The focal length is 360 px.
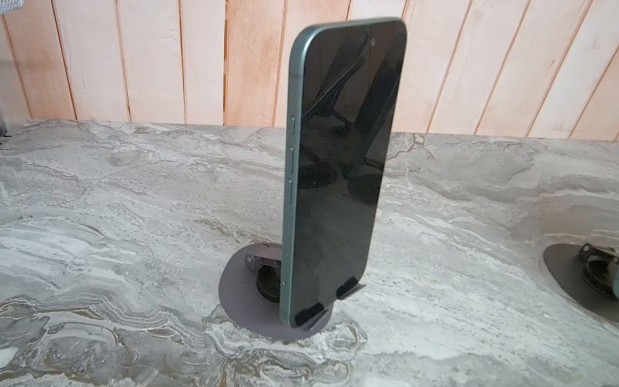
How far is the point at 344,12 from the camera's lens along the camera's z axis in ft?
1.451

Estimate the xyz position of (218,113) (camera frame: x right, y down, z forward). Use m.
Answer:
(-0.121, -0.096, 0.463)

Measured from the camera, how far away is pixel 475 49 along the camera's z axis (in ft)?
1.639

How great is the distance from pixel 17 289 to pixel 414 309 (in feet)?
0.916

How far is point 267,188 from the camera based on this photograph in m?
0.362

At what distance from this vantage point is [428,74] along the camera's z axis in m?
0.503

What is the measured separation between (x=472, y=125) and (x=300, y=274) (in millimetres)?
443

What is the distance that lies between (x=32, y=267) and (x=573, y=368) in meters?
0.374

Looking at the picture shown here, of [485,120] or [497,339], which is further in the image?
[485,120]

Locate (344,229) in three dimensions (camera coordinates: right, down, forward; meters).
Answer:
(0.017, 0.019, 0.207)

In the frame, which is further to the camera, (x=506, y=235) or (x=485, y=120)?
(x=485, y=120)

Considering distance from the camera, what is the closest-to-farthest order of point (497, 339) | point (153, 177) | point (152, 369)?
point (152, 369) → point (497, 339) → point (153, 177)

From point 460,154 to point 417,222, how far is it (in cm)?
17.1

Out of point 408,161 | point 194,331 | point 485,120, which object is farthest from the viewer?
point 485,120

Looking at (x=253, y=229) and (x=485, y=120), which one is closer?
(x=253, y=229)

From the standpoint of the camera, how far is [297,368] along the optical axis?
0.714ft

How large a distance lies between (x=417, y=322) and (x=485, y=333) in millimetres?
46

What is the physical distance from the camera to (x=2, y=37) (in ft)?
1.190

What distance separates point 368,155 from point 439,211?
207 millimetres

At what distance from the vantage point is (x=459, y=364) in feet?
0.804

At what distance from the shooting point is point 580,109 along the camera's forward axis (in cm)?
57.5

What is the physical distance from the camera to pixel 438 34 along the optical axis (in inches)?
18.91

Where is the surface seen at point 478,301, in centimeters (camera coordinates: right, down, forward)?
(12.2, 7.6, 29.2)
